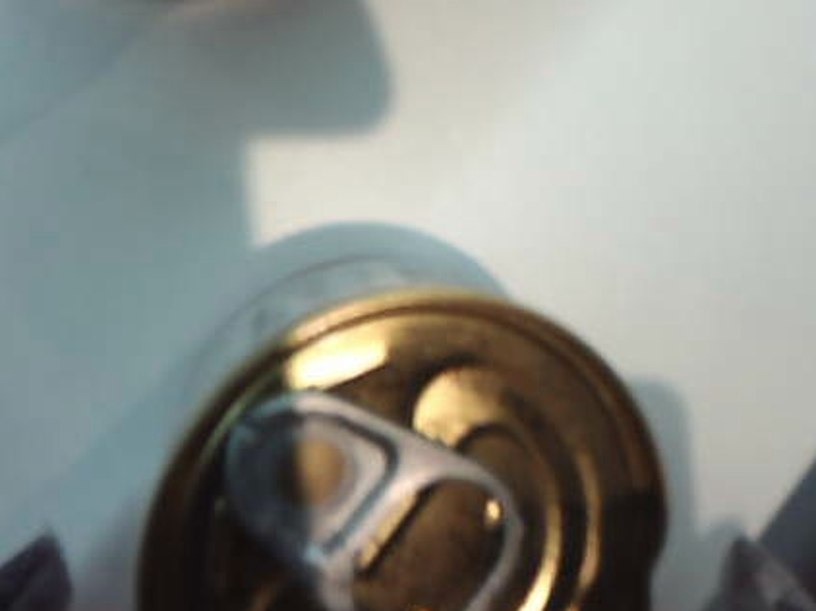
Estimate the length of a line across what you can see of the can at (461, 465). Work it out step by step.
Actual span ≈ 4.8 cm
Edge pixels: (169, 465), (658, 465)
Span in pixels = 658 − 169 = 489 px
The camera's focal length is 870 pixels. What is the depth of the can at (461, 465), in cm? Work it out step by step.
Distance from the camera = focal length × actual span ÷ span in pixels = 870 × 4.8 ÷ 489 = 8.5 cm
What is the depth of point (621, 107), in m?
0.13
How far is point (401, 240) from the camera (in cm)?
12.1
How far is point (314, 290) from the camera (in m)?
0.12
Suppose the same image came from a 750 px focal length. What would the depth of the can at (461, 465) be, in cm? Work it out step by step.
Distance from the camera = focal length × actual span ÷ span in pixels = 750 × 4.8 ÷ 489 = 7.4 cm
